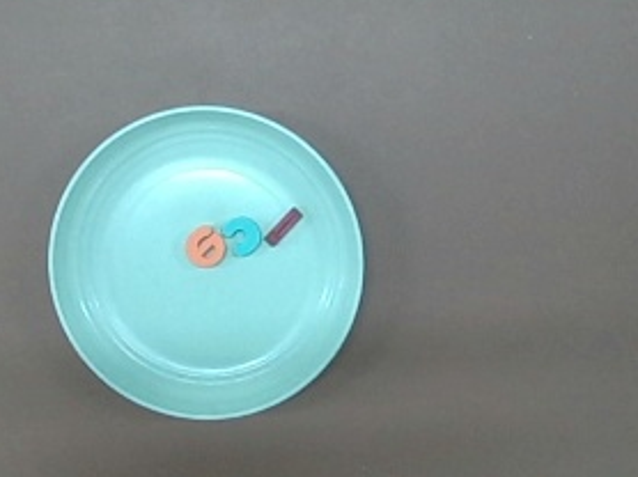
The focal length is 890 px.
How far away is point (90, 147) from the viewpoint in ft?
1.858

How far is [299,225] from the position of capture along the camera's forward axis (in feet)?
1.867

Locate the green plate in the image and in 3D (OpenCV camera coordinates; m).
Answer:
[198,379], at (-0.079, 0.092, 0.572)

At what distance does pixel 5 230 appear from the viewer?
568 mm

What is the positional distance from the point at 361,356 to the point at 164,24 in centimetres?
24.9

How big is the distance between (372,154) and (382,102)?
0.034 metres

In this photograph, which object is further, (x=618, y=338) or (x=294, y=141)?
(x=618, y=338)

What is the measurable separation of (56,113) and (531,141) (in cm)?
30.5

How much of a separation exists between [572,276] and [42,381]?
1.167ft

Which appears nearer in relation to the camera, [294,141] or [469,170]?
[294,141]

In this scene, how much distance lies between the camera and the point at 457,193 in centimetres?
58.3

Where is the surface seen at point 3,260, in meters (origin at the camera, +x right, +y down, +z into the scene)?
(-0.207, 0.014, 0.569)

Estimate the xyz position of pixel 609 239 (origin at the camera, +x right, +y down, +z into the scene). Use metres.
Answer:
(0.187, 0.001, 0.591)

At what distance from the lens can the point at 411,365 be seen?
591 millimetres

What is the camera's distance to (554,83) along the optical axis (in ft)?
1.904

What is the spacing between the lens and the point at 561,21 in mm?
577

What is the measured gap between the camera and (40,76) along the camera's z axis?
56.0 cm

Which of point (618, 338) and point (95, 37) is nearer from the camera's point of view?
point (95, 37)
